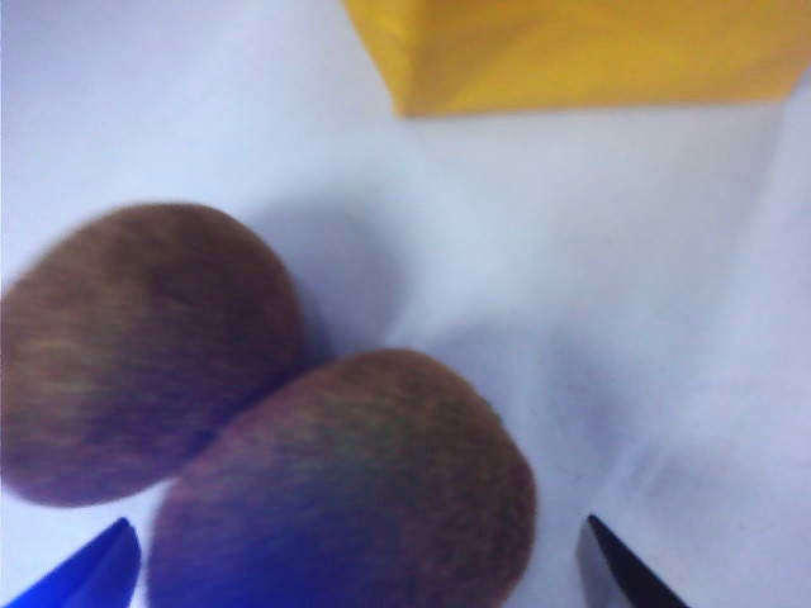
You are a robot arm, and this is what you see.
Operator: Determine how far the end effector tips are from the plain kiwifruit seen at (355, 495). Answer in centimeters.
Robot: 0.9 cm in a straight line.
